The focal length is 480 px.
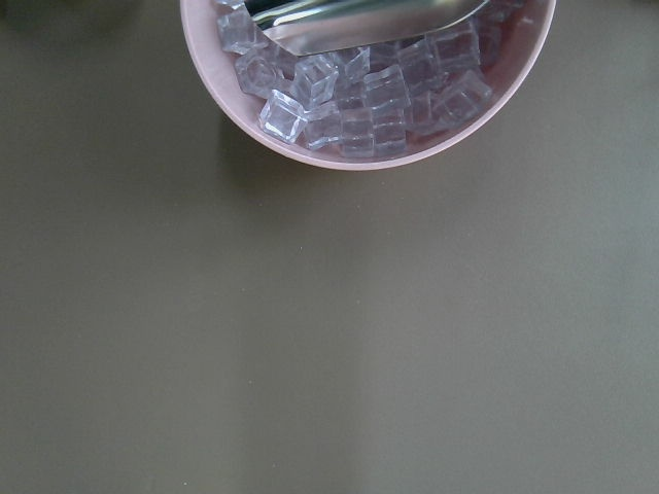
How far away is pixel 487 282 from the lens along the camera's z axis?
0.333 metres

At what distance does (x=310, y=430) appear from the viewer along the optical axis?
349 millimetres

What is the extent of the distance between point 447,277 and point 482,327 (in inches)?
1.68

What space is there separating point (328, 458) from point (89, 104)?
0.324m

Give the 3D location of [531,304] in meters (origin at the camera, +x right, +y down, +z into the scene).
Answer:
(0.139, 0.041, 0.329)

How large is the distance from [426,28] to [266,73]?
0.099 meters

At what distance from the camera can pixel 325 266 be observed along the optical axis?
0.347 m

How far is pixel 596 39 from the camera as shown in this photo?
0.324 m

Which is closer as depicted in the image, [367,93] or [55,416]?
[367,93]

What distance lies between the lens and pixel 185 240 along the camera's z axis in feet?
1.179

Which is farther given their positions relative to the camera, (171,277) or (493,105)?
(171,277)

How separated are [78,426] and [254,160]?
249 mm

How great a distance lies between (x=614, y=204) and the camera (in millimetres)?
323

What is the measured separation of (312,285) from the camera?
34.8 centimetres

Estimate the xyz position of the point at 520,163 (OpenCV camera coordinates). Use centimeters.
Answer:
(13.1, -5.7, 33.0)

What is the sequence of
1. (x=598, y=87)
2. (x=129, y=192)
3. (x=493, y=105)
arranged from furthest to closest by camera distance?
1. (x=129, y=192)
2. (x=598, y=87)
3. (x=493, y=105)

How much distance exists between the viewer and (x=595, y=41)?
324 mm

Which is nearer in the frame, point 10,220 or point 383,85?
point 383,85

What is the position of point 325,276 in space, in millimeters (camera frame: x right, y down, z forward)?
(-4, 23, 347)

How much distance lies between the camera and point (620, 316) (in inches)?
12.70

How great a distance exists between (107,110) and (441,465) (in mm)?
362

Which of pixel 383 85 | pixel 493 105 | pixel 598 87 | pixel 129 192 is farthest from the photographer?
pixel 129 192

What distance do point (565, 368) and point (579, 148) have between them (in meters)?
0.151
